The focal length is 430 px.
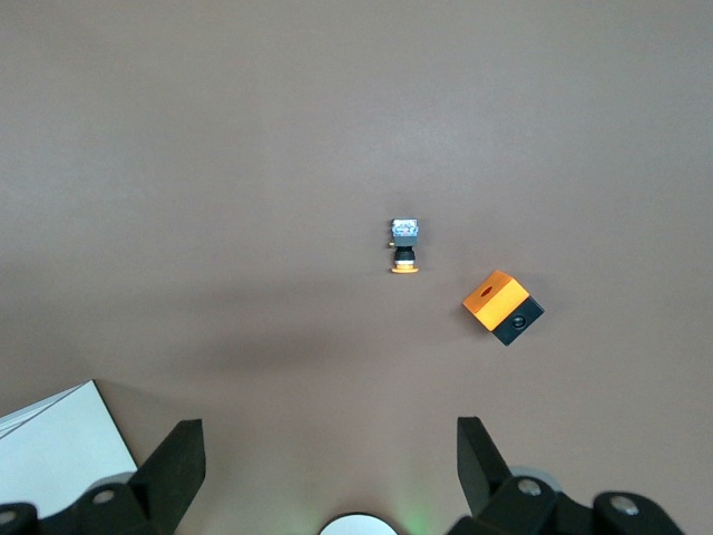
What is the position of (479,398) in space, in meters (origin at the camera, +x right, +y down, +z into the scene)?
(0.188, 0.202, 0.671)

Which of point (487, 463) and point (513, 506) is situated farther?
point (487, 463)

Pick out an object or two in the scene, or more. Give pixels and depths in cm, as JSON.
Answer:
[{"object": "orange block", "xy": [501, 307], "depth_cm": 56.9}]

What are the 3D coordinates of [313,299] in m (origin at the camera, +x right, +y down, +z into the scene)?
(-0.068, 0.045, 0.648)

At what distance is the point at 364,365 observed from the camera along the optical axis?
0.66 meters

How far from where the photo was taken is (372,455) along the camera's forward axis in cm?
68.9

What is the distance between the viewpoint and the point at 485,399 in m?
0.67

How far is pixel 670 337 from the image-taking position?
651 mm

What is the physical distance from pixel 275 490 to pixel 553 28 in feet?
2.65

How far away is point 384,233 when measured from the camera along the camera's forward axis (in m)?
0.63

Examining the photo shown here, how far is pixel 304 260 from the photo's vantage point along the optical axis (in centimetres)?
63.8

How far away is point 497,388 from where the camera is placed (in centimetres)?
66.8

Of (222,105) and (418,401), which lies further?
(418,401)

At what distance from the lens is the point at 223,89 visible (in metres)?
0.60

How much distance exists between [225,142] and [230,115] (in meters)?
0.04

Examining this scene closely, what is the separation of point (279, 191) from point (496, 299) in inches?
13.29

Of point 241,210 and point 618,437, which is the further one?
point 618,437

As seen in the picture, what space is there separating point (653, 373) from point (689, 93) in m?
0.41
